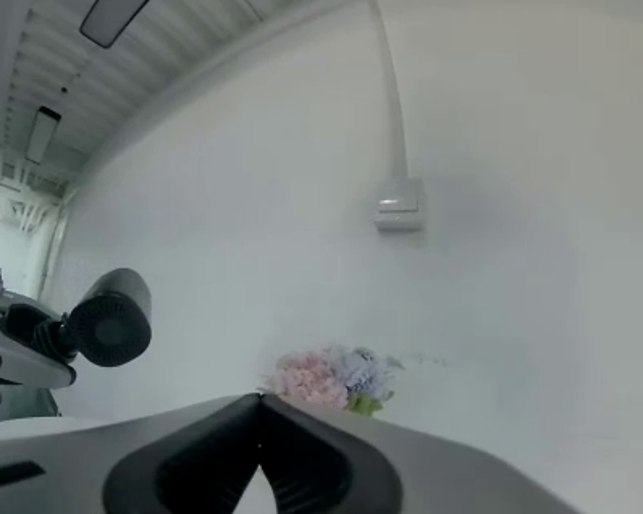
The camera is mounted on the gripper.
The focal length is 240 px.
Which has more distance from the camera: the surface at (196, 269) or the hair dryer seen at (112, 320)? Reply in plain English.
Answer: Comparing the surface at (196, 269) and the hair dryer seen at (112, 320), the more distant object is the surface at (196, 269).
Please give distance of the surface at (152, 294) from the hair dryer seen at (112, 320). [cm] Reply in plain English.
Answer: The actual distance between the surface at (152, 294) and the hair dryer seen at (112, 320) is close to 71.3 centimetres.
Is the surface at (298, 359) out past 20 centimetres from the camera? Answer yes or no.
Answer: Yes.
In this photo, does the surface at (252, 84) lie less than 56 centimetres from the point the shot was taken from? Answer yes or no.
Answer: No.
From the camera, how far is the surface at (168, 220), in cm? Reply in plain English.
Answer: The camera sees the surface at (168, 220) at a depth of 80.3 centimetres.
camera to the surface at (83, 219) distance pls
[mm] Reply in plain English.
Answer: The z-distance from the camera to the surface at (83, 219) is 1489 millimetres.
